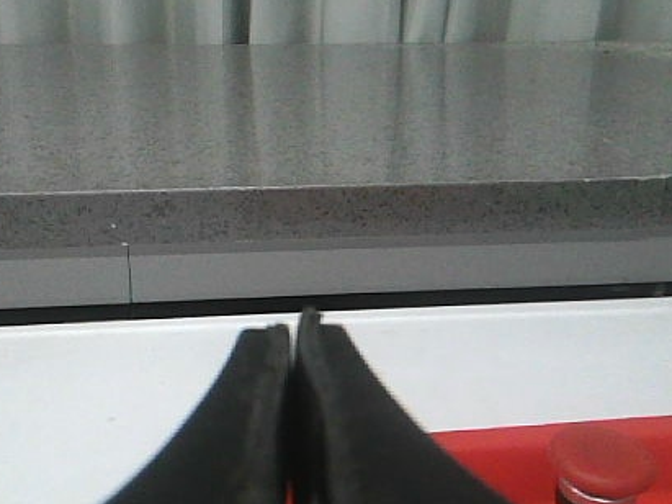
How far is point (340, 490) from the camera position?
7.5 centimetres

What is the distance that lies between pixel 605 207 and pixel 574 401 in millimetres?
159

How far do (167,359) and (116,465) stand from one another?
105 millimetres

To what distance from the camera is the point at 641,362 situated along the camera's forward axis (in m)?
0.539

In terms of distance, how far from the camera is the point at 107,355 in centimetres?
52.6

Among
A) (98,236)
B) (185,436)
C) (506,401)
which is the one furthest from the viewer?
(98,236)

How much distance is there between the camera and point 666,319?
0.589m

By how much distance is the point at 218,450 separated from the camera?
0.081 metres

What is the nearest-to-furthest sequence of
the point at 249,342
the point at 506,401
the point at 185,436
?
1. the point at 185,436
2. the point at 249,342
3. the point at 506,401

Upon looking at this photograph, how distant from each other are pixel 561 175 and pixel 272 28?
1.830 ft

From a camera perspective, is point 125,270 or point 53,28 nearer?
point 125,270

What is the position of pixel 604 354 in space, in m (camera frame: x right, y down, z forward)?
(0.175, 0.066, 0.546)

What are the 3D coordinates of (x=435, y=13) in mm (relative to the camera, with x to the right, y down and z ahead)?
(131, -312, 1042)

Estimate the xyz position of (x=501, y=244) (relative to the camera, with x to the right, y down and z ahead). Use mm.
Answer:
(121, -6, 600)

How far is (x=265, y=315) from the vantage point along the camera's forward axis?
592 mm

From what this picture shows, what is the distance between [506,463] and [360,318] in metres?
0.198

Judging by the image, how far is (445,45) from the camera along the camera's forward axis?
108.0 cm

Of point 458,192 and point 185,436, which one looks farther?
point 458,192

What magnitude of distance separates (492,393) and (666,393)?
10.3cm

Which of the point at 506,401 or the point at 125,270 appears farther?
the point at 125,270

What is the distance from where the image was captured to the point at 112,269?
560 millimetres

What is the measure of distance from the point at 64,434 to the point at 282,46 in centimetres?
71.2

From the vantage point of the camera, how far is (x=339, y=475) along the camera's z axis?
0.077 metres
